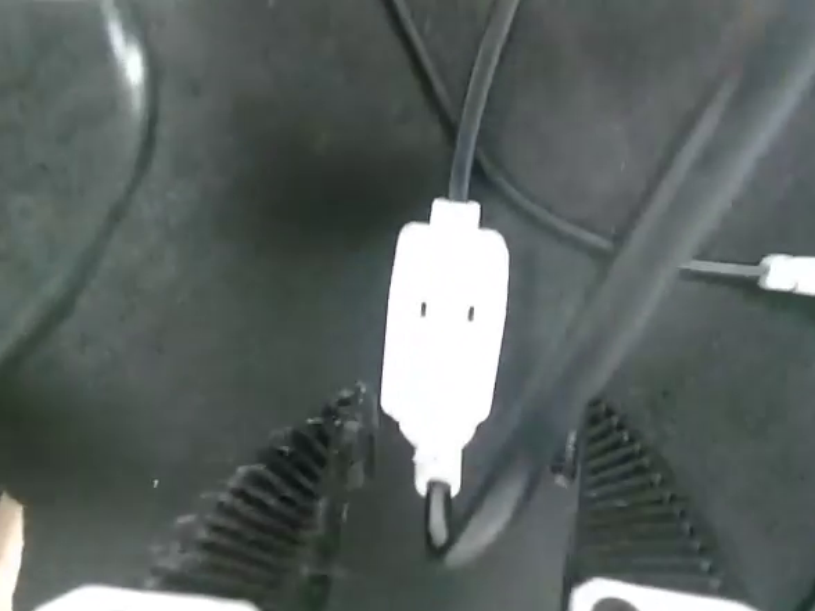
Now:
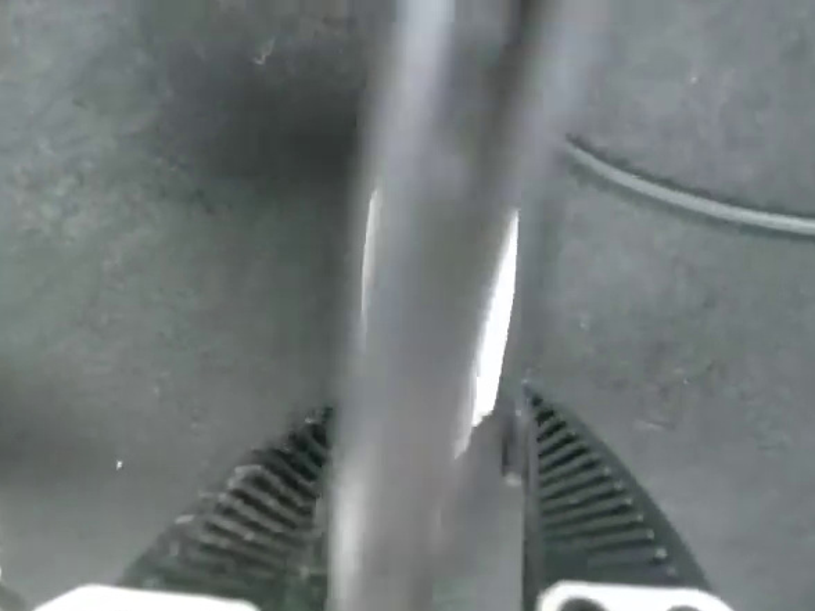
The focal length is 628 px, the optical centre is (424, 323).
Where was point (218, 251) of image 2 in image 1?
[263, 286]
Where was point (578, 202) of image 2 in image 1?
[545, 254]
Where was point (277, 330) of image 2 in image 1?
[304, 355]
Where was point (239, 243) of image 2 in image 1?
[281, 280]
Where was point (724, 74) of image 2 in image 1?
[645, 163]
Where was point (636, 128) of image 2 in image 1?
[586, 199]
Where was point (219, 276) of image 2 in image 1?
[262, 307]
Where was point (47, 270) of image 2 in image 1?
[119, 300]
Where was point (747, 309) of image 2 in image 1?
[677, 343]
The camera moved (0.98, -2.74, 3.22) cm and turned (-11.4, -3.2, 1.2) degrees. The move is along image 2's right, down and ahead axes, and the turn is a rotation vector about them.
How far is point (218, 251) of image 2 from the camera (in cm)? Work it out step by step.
In image 1: (263, 286)
Lens distortion: small
With the camera's turn undone = (263, 286) rotated by (11.4, 3.2, -1.2) degrees = (293, 162)
Parallax in y = 162 - 251 = -89 px
Pixels from centre = 162 - 323 = -161 px
Depth = (focal length * move down - pixels from centre * move ahead) / parallax = (628 * (-2.74) - (-161) * 3.22) / (-89) = (-1720.72 - (-518.42)) / (-89) = -1202.3 / (-89) = 13.5 cm
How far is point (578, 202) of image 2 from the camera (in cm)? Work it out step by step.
In image 1: (545, 254)
Lens distortion: small
With the camera's turn undone = (545, 254) rotated by (11.4, 3.2, -1.2) degrees = (585, 118)
Parallax in y = 118 - 202 = -84 px
Pixels from centre = 118 - 323 = -205 px
Depth = (focal length * move down - pixels from centre * move ahead) / parallax = (628 * (-2.74) - (-205) * 3.22) / (-84) = (-1720.72 - (-660.1)) / (-84) = -1060.62 / (-84) = 12.6 cm
